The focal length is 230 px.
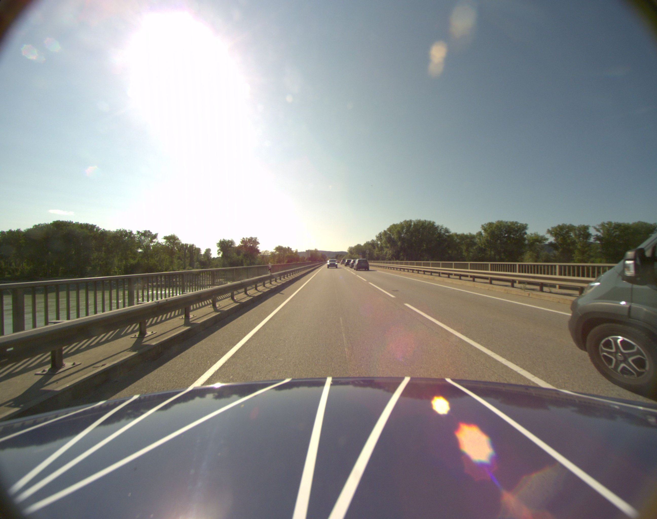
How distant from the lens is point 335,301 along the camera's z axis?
29.9 ft

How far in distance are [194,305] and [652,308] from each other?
23.6ft

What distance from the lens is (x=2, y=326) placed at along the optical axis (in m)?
3.27

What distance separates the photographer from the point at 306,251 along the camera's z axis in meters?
48.7

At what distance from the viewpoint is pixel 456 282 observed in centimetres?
1328

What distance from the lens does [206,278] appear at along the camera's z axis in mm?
8639

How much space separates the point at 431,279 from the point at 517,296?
7529mm

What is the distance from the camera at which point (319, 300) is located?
9516 mm

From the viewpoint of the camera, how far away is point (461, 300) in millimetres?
8840

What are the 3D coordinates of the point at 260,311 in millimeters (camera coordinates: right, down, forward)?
(-2336, 1660, 7733)

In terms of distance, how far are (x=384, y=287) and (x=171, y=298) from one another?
10128 millimetres

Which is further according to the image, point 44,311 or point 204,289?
point 204,289

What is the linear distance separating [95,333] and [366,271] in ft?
89.4

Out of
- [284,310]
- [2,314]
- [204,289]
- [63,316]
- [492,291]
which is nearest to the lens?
[2,314]

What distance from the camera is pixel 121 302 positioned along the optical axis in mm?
5141

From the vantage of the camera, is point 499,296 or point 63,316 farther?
point 499,296

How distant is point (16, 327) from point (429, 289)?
42.4 ft

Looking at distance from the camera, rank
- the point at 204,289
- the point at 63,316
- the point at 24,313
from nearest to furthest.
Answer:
1. the point at 24,313
2. the point at 63,316
3. the point at 204,289

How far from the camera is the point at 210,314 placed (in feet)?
21.7

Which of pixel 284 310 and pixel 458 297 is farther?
pixel 458 297

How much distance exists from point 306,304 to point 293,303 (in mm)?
553

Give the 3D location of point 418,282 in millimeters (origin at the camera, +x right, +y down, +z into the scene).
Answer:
(5858, 1337, 15312)

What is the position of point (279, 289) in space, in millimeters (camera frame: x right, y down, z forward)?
(-2823, 1564, 13020)
